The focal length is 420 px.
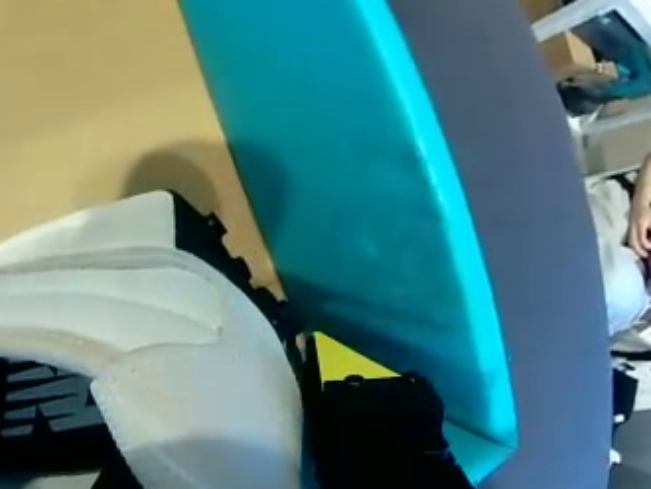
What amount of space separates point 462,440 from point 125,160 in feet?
0.607

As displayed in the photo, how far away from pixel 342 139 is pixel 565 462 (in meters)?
0.457

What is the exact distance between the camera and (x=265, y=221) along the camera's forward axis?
20.2cm

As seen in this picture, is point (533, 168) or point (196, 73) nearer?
point (196, 73)

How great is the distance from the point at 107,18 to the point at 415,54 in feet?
0.664

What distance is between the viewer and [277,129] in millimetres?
149

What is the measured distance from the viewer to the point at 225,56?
0.162 metres

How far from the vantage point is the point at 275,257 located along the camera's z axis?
209 millimetres

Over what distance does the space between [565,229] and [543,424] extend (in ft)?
0.605

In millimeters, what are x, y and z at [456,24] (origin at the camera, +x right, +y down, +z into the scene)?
(109, -169, 285)

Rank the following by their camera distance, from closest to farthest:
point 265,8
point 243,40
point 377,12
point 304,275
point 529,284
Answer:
1. point 377,12
2. point 265,8
3. point 243,40
4. point 304,275
5. point 529,284

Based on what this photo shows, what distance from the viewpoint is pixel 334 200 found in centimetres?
13.4

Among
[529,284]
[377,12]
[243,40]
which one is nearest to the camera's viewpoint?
[377,12]

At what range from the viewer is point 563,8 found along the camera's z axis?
0.745 m

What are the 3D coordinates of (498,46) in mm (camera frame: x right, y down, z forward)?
(153, -163, 305)

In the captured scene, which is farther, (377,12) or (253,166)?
(253,166)

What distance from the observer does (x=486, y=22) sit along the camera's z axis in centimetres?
30.1

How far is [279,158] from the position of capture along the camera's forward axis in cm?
15.8

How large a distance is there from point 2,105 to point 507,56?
37.2cm

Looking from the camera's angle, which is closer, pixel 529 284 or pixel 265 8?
pixel 265 8

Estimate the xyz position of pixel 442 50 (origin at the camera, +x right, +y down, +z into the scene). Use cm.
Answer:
(9.1, -14.1, 27.7)

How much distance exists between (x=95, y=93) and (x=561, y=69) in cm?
104.8

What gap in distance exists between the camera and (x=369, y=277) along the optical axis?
13.3 cm
